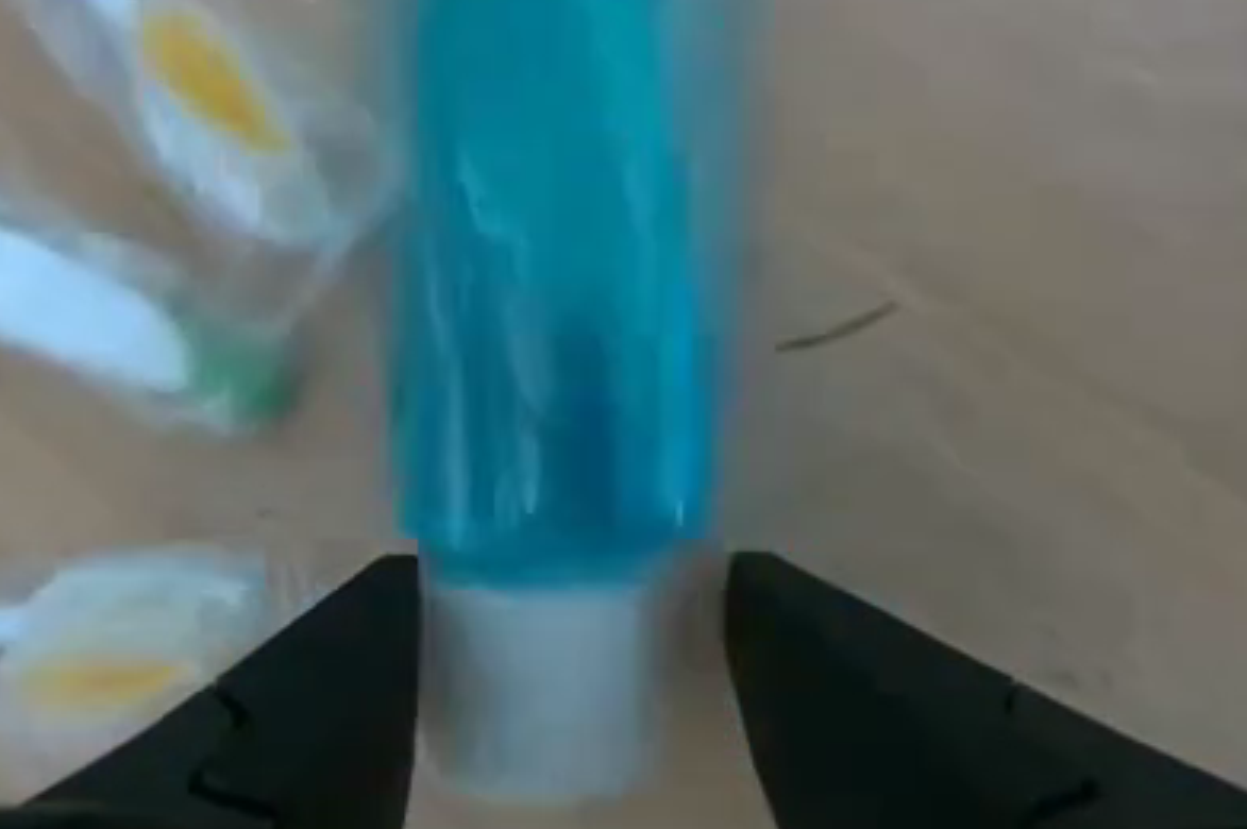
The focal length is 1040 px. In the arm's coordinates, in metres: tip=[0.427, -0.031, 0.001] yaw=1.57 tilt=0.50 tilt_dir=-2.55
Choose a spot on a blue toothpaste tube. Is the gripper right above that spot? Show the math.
Blue toothpaste tube: at (550, 304)
Spot straight below the gripper: (572, 588)
Error right in the picture ≈ 0.001 m
Error up in the picture ≈ 0.028 m
Picture right, in the arm's axes = (cos(yaw), sin(yaw)) = (cos(1.57), sin(1.57)) = (0.001, 1.000)
Picture up, in the arm's axes = (-sin(yaw), cos(yaw)) = (-1.000, 0.001)
Move = error right * picture right + error up * picture up = 0.001 * (0.001, 1.000) + 0.028 * (-1.000, 0.001) = (-0.028, 0.001) m
Goal = tip + move = (0.427, -0.031) + (-0.028, 0.001) = (0.399, -0.030) m
Length of the move = sqrt((-0.028)^2 + 0.001^2) = 0.028 m
Lined up (within 0.02 m)? 0.028 >= 0.02, so no
